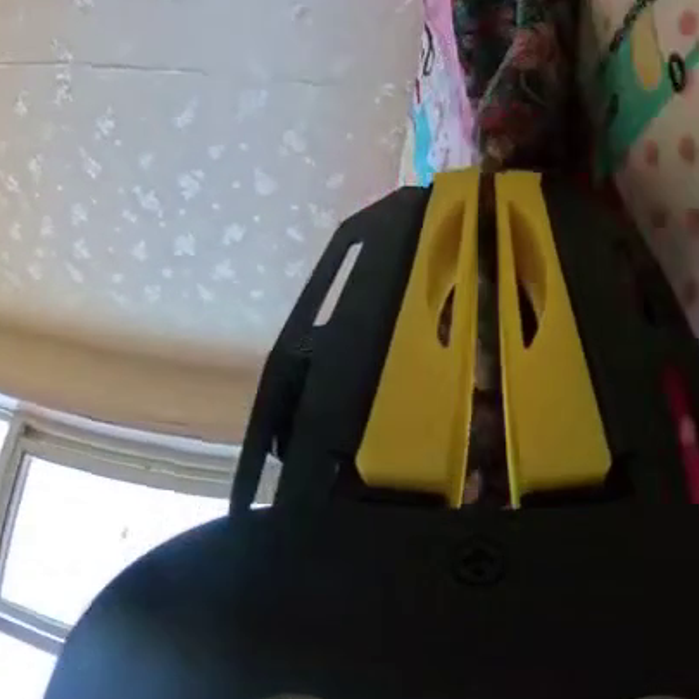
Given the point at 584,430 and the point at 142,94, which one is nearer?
the point at 584,430

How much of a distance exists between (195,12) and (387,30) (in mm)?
375

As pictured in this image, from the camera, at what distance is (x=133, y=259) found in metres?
1.350

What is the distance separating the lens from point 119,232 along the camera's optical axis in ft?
4.160

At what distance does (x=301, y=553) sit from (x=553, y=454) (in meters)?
0.035

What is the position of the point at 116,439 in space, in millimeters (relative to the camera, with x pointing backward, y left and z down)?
(-1929, 940, 402)

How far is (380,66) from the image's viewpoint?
80.6cm

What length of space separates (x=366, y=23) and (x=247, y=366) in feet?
4.155

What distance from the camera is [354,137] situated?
94.8 centimetres

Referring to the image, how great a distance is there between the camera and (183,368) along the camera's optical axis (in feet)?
6.114

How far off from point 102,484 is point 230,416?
655mm

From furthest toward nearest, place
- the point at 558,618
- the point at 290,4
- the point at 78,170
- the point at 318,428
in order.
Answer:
the point at 78,170, the point at 290,4, the point at 318,428, the point at 558,618

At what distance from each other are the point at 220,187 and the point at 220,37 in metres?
0.373

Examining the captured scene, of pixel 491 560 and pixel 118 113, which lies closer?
pixel 491 560

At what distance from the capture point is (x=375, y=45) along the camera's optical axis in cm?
77.2

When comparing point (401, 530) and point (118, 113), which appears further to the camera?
point (118, 113)

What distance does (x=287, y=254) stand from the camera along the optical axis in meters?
1.267

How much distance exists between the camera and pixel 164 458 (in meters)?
1.913

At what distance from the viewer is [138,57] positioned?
83.7 centimetres

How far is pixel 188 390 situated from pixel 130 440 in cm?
37.1

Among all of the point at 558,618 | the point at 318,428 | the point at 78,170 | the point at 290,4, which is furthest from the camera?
the point at 78,170

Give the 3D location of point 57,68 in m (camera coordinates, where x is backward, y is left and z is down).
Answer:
(-0.862, 0.683, -0.533)

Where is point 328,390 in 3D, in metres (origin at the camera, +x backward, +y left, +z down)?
(-0.078, 0.003, 0.006)
